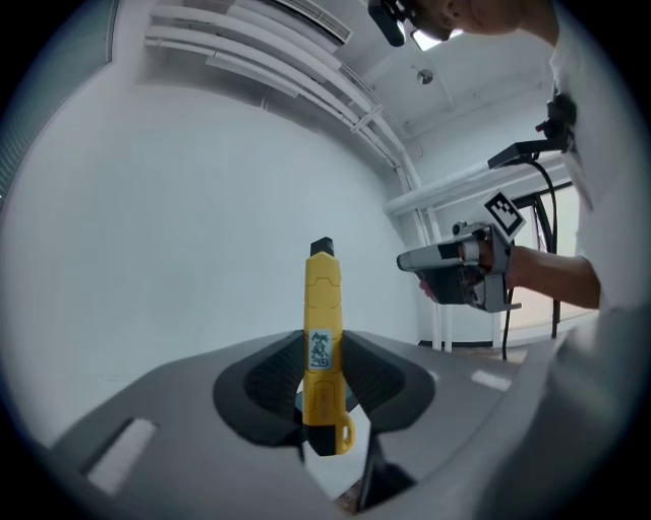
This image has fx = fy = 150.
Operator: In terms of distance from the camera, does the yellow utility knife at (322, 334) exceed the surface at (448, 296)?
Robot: no
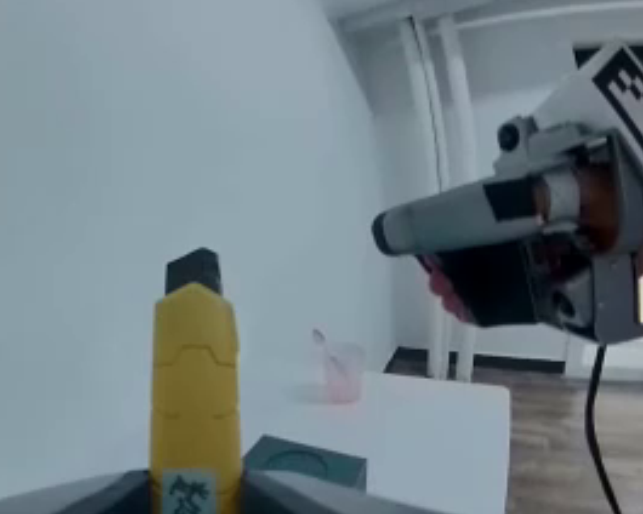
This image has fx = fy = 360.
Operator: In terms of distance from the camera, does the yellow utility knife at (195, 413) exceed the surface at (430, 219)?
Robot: no
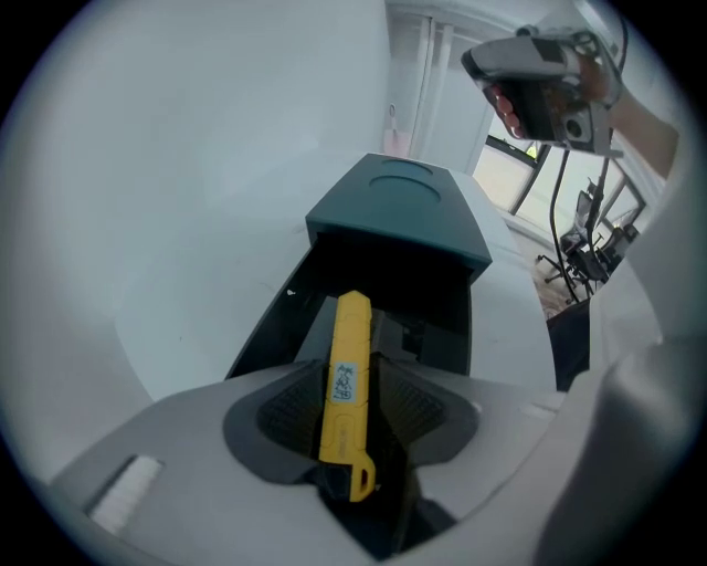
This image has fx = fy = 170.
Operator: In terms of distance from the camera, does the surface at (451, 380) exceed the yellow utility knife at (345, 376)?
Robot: no
